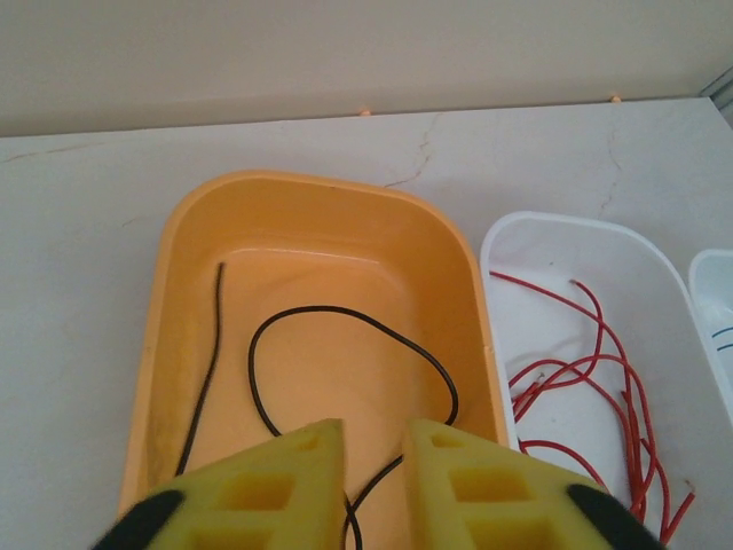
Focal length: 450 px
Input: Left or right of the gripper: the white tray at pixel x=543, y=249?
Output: Easy: right.
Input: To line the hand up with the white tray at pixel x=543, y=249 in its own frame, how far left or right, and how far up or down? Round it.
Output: Aligning the claw with the white tray at pixel x=543, y=249 in the gripper's own frame takes 12 centimeters to the right and 5 centimeters down.
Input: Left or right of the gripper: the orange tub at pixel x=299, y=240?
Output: Easy: left.
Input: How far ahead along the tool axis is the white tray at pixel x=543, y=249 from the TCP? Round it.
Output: 23 centimeters ahead.
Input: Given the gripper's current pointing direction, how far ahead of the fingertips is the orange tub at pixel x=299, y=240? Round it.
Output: Approximately 19 centimeters.
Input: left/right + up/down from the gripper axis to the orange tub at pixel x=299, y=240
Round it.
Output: Shift 4 centimeters to the left and 3 centimeters down.
